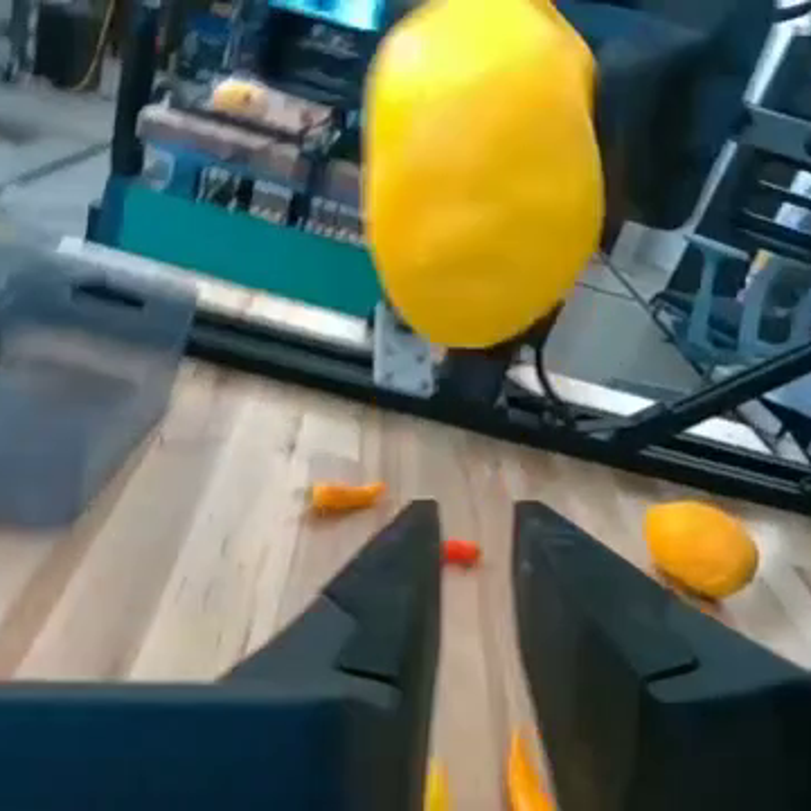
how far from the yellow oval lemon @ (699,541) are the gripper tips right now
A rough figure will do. That's about 419 millimeters.
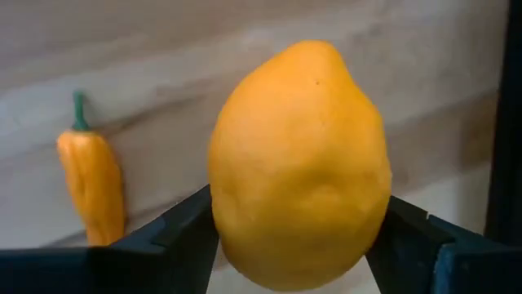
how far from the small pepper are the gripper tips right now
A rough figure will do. That's about 73 millimeters.
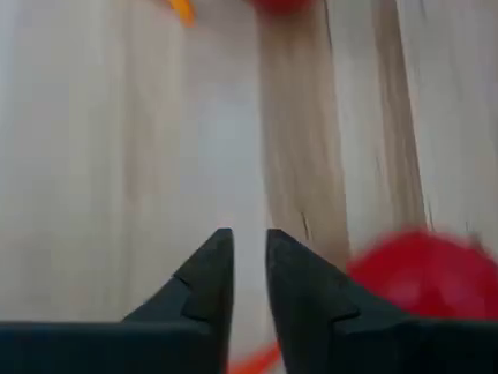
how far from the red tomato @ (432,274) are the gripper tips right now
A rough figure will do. That's about 70 millimeters.
